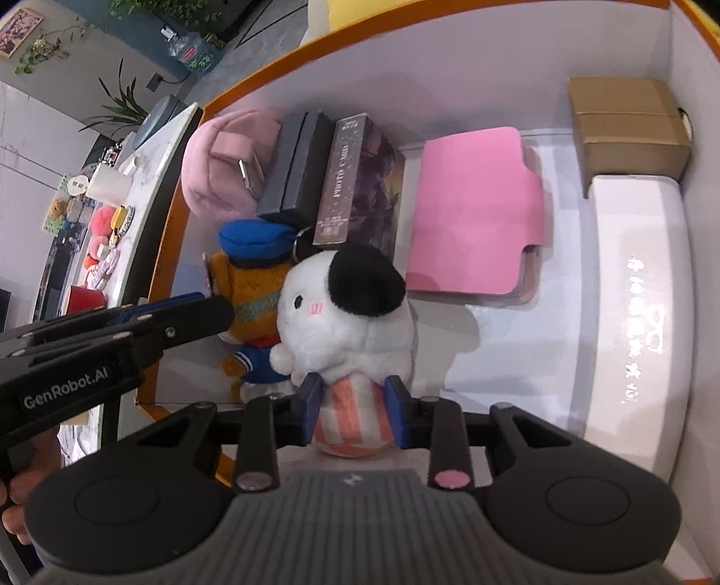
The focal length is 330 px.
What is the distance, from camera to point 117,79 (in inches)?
66.42

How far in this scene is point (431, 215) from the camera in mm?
195

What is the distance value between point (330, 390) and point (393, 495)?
0.081 metres

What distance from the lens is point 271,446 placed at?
0.069m

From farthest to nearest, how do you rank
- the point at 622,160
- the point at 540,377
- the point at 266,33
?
the point at 266,33 → the point at 540,377 → the point at 622,160

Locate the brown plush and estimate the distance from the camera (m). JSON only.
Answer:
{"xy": [251, 288], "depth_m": 0.193}

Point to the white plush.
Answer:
[347, 311]

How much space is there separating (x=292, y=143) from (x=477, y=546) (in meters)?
0.218

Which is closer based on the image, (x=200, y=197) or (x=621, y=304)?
(x=621, y=304)

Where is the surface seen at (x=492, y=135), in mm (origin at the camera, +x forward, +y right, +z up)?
(181, 87, 110)

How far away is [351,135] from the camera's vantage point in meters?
0.193

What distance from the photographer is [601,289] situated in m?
0.132

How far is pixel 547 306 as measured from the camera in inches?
6.83

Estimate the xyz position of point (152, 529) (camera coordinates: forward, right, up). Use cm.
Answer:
(3.7, -3.4, -3.7)

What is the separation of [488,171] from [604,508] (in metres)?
0.187

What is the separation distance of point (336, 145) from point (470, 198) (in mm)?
91

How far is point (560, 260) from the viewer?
0.574 ft

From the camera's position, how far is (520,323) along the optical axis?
180mm

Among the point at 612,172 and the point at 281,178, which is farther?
the point at 281,178
